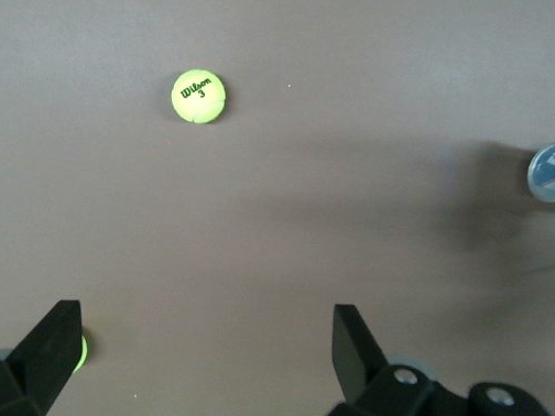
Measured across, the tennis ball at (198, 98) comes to 2.7 inches.
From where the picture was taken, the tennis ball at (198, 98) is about 20.6 inches away.
